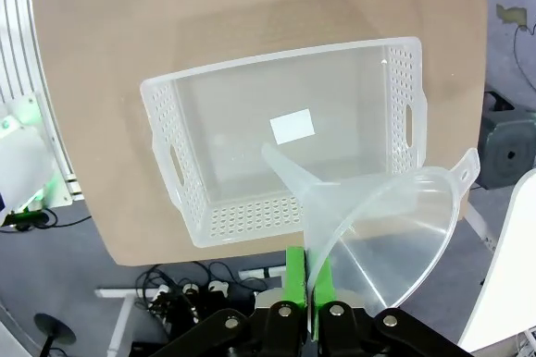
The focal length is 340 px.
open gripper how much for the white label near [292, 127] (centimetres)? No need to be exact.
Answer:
It measures about 3cm.
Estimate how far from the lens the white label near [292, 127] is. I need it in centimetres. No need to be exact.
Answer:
Somewhere near 42cm.
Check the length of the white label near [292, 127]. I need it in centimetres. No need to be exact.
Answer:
Around 5cm long.
